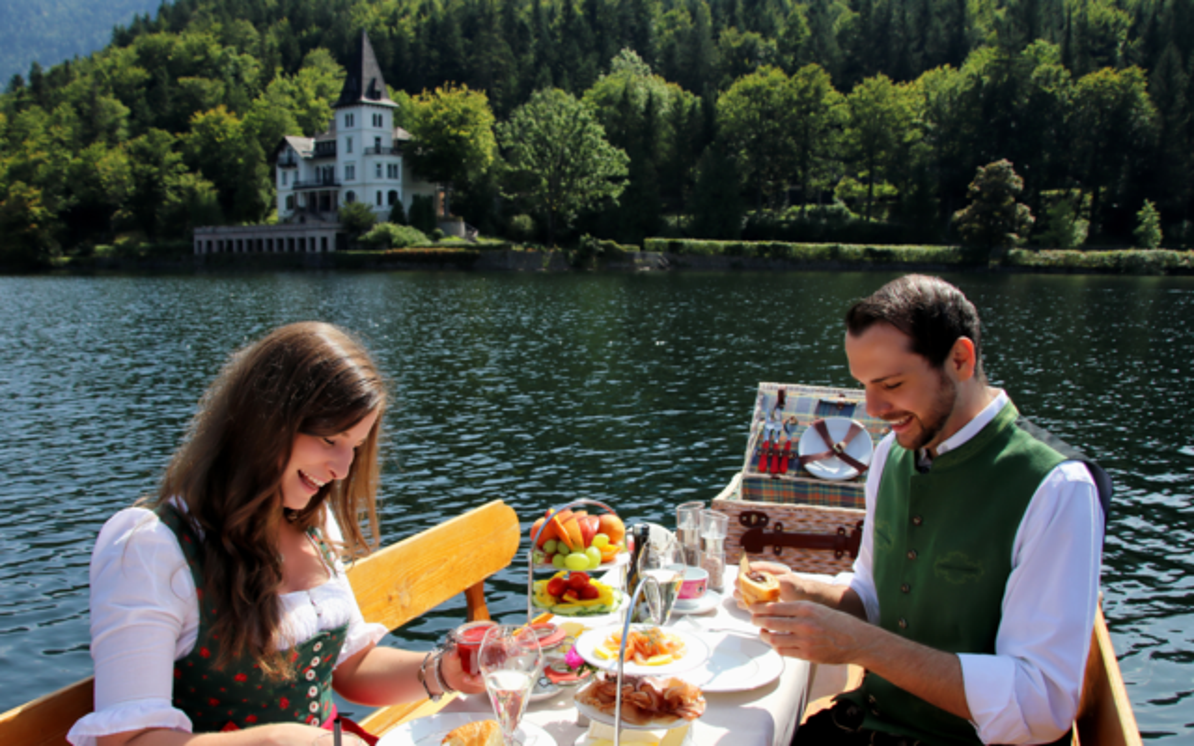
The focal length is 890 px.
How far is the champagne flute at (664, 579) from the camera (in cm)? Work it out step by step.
Edges: (672, 538), (657, 624)
Physical size ~ 27.6 cm
Size in the image = sqrt((672 - 657)**2 + (624 - 538)**2) = 87 px
Distance = focal length * physical size / size in the image = 890 * 27.6 / 87 = 282.3 cm
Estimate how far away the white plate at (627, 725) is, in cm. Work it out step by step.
Edges: (573, 703), (687, 723)
Physical size ~ 28.9 cm
Size in the image = sqrt((687 - 573)**2 + (723 - 703)**2) = 116 px
Distance = focal length * physical size / size in the image = 890 * 28.9 / 116 = 221.7 cm
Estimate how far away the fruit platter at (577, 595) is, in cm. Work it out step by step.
Edges: (532, 591), (621, 596)
Physical size ~ 31.8 cm
Size in the image = sqrt((621 - 532)**2 + (596 - 591)**2) = 89 px
Distance = focal length * physical size / size in the image = 890 * 31.8 / 89 = 318.0 cm
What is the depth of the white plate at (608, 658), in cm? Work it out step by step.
Edges: (575, 643), (708, 654)
Physical size ~ 36.8 cm
Size in the image = sqrt((708 - 575)**2 + (654 - 643)**2) = 133 px
Distance = focal length * physical size / size in the image = 890 * 36.8 / 133 = 246.3 cm
